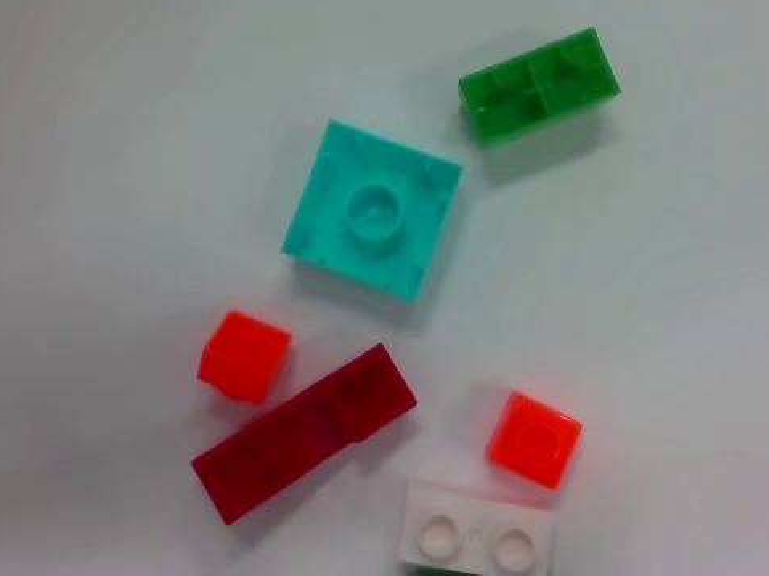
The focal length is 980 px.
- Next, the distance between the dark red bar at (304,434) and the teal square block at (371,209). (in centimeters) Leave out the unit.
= 5.1
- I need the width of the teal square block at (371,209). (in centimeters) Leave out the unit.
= 3.2
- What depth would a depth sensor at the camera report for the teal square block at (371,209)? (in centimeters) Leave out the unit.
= 22.0
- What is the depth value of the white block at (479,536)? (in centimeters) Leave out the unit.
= 20.9
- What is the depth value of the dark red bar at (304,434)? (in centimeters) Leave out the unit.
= 21.3
